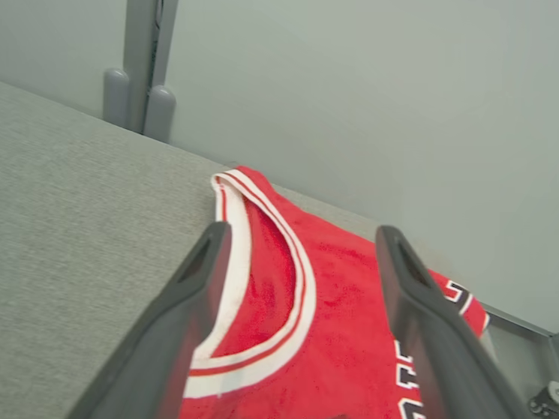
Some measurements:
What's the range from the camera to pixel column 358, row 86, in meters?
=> It's about 0.515 m away.
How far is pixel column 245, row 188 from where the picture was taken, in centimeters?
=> It's about 27.9 cm away.
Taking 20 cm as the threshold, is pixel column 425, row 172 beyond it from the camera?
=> yes
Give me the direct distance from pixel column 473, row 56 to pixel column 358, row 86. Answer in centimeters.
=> About 15.2 cm.
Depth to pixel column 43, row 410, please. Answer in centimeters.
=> The depth is 17.2 cm.
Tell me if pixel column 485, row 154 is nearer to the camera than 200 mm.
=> no
